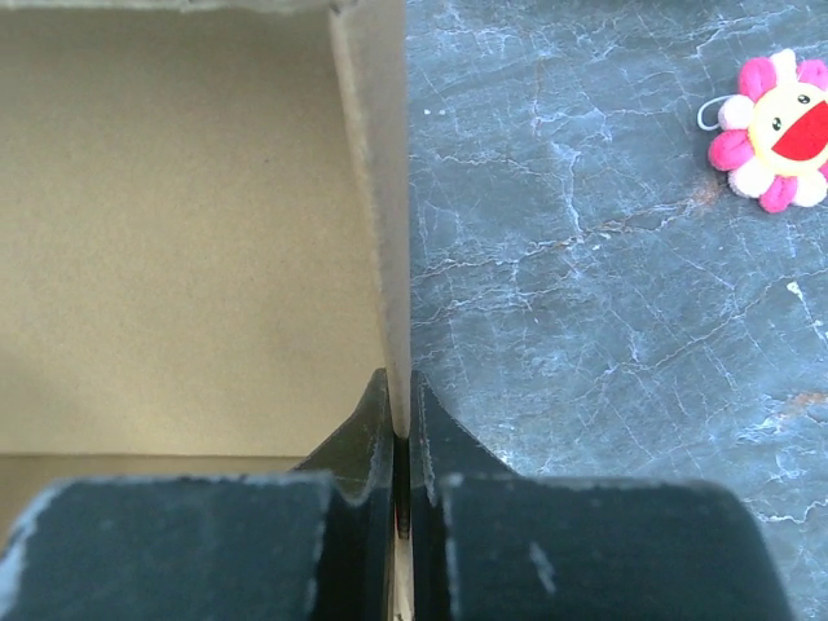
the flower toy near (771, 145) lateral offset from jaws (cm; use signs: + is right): 15.6
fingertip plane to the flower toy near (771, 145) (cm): 11.1
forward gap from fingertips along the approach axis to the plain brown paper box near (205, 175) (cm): 3.7
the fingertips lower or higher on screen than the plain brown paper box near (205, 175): lower
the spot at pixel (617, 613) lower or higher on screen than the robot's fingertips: lower
